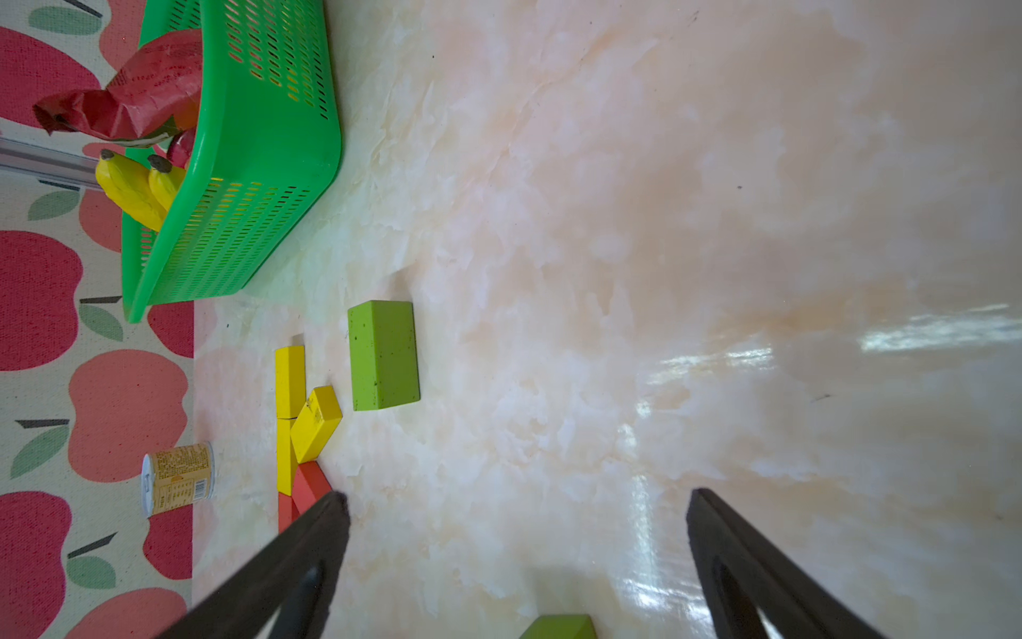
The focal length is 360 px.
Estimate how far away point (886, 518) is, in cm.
10.4
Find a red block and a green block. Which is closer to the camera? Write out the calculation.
Red block: at (310, 489), depth ≈ 28.9 cm
Green block: at (381, 322), depth ≈ 21.9 cm
Comparison: 21.9 < 28.9
Answer: green block
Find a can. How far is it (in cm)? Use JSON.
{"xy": [179, 475], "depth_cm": 46.9}
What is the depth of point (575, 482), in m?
0.164
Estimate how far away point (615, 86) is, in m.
0.161
